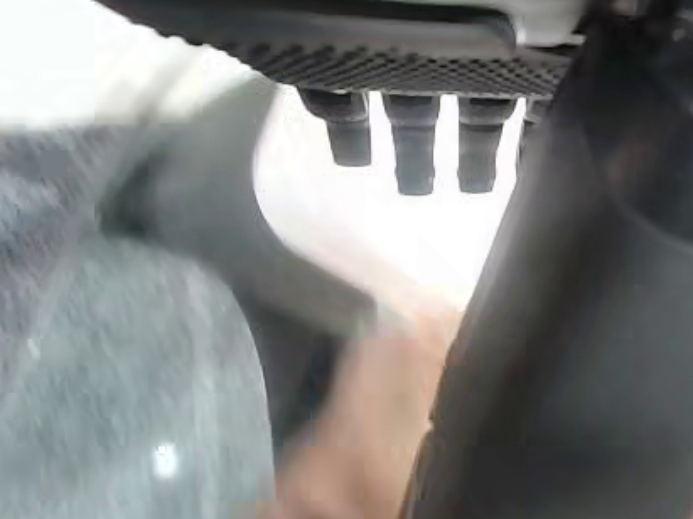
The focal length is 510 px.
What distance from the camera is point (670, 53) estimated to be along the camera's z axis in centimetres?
4.4

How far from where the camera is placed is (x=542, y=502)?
0.209 feet

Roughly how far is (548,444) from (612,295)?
0.84 inches

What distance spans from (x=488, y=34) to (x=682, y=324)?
3.9cm

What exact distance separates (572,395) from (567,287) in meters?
0.01

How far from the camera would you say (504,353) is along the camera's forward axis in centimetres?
6.1

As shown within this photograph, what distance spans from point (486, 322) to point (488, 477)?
0.02 m

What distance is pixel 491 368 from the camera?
63 mm

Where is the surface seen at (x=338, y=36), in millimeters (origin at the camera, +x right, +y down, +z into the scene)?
(-1, -28, 64)

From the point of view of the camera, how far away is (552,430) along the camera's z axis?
0.06m

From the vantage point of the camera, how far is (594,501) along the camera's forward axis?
0.06 metres

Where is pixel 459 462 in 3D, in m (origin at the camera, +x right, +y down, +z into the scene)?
(0.015, 0.027, 0.068)

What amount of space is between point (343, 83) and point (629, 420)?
0.07m

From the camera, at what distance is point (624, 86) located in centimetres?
4.7

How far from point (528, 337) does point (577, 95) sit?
2.8 cm

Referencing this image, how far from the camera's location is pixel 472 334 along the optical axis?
6.7cm

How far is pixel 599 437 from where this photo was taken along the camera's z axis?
5.7 cm

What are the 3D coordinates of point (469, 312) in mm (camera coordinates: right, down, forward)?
(17, 8, 69)
